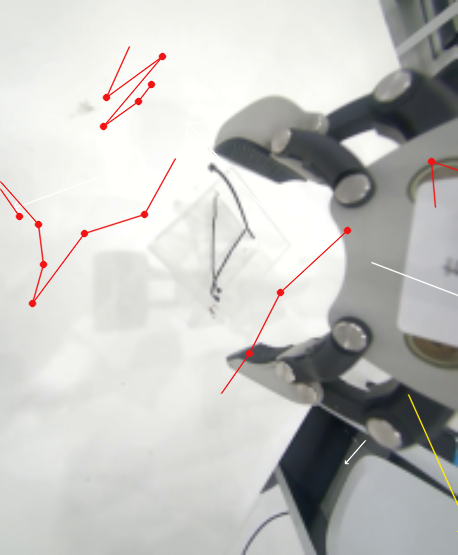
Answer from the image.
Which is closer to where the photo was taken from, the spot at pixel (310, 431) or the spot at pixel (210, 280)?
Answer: The spot at pixel (210, 280)
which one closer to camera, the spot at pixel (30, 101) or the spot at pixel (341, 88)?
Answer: The spot at pixel (30, 101)
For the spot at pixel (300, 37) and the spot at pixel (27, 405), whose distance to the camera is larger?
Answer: The spot at pixel (300, 37)
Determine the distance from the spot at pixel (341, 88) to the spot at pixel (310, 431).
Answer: ~71 centimetres
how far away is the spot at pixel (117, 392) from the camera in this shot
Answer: ~17 centimetres
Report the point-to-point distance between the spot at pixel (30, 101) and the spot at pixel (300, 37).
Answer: ~31 centimetres
